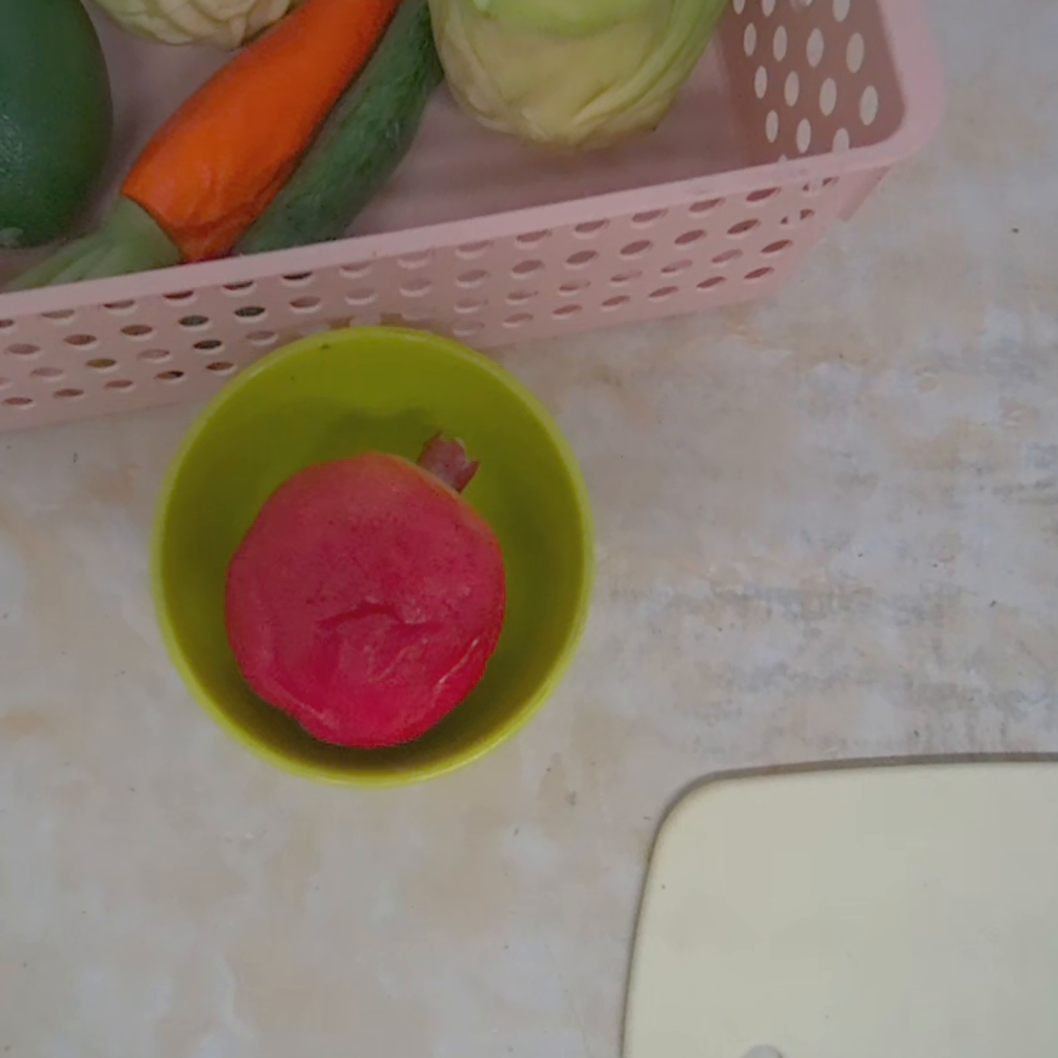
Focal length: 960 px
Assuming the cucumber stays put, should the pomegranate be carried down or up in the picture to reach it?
Up.
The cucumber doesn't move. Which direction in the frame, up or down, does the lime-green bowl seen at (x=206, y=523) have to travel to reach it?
Up.
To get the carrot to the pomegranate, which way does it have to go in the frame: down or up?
Down.
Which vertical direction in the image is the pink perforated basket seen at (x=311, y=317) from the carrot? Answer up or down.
Down.
